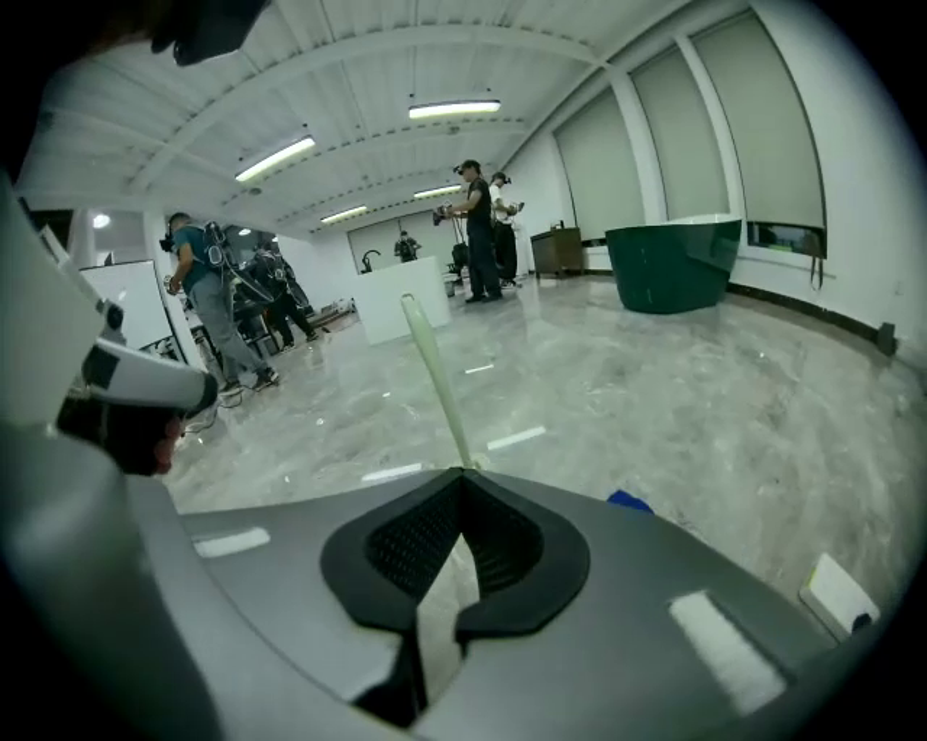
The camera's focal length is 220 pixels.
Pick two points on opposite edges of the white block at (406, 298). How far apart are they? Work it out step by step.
Real size: about 70.6 cm
Endpoints: (359, 312), (444, 288)
Size in pixels = sqrt((444 - 359)^2 + (312 - 288)^2) = 88 px
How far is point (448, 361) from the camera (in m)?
1.075
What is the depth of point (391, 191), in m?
4.424
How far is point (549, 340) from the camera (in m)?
1.019
